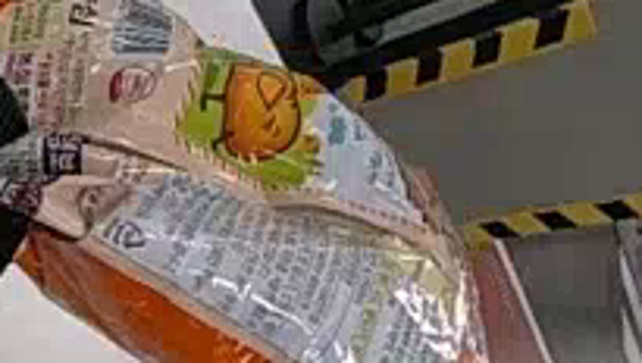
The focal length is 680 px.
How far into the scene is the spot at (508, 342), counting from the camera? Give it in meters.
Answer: It's roughly 3.33 m from the lens.
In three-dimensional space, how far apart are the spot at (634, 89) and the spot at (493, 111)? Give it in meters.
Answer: It comes to 0.40 m.
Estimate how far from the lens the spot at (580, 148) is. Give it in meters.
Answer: It's 2.22 m away.
